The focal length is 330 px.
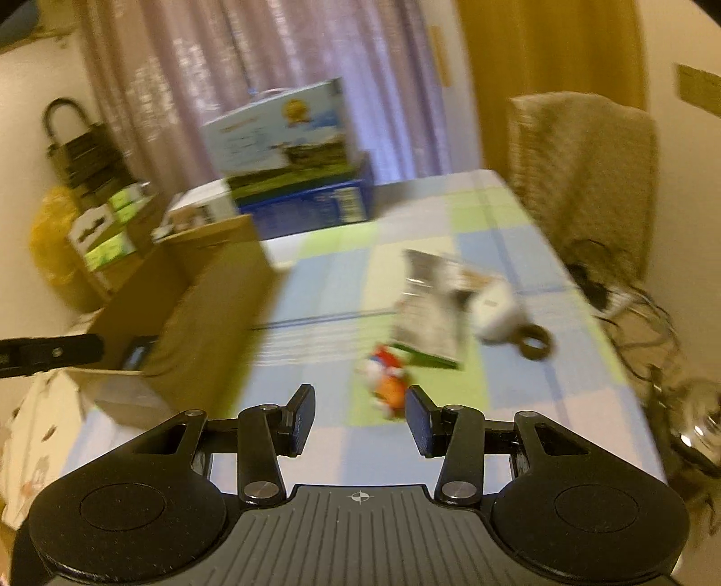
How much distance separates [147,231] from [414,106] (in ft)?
4.21

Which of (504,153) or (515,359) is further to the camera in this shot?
(504,153)

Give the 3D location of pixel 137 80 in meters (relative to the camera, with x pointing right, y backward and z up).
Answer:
(-1.228, -1.231, 1.282)

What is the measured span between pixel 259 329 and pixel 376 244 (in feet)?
0.83

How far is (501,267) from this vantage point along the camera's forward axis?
1.556 feet

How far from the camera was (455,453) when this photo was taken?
0.07m

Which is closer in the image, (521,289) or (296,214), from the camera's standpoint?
(521,289)

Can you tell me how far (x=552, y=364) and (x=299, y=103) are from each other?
0.56 meters

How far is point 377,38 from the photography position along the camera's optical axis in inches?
44.09

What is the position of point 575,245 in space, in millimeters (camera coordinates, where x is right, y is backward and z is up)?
(578, -761, 177)

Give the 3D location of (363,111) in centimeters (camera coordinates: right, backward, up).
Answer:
(2.0, -137.4, 93.1)

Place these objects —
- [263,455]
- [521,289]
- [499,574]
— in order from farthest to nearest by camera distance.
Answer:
[521,289] → [263,455] → [499,574]

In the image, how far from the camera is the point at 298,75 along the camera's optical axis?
1289 mm

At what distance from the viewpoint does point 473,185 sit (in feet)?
2.26

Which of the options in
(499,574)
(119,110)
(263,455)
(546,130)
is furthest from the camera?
(119,110)

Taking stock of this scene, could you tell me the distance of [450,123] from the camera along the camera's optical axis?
3.783 ft

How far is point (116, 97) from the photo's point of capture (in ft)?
4.23

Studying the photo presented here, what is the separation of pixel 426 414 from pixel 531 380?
0.29 metres

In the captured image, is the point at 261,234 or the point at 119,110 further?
the point at 119,110

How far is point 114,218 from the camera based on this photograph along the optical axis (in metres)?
1.33

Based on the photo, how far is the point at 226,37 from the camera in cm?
111.5

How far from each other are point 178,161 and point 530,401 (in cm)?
197.8

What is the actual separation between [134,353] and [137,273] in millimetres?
143
